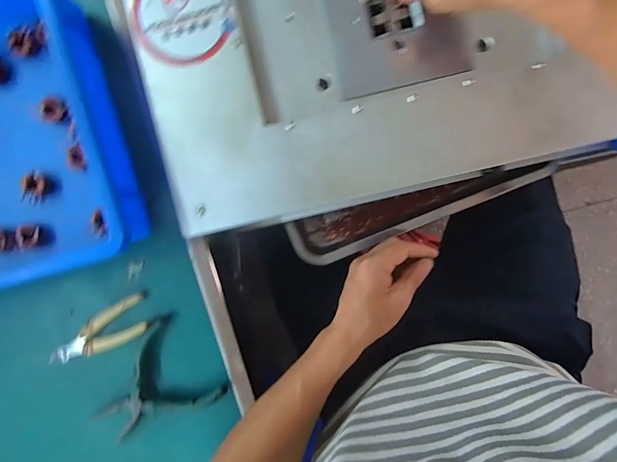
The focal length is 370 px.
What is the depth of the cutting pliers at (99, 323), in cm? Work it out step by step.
Opposite edges: (54, 352), (142, 300)
Real span across the line of sight: about 11.5 cm
Apparent span = sqrt((142 - 54)^2 + (352 - 300)^2) = 102 px
Depth = focal length * real span / apparent span = 370 * 11.5 / 102 = 41.7 cm
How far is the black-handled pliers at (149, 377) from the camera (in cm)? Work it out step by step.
Opposite edges: (171, 312), (119, 442)
Real span across the line of sight: about 15.7 cm
Apparent span = sqrt((171 - 119)^2 + (442 - 312)^2) = 140 px
Depth = focal length * real span / apparent span = 370 * 15.7 / 140 = 41.5 cm
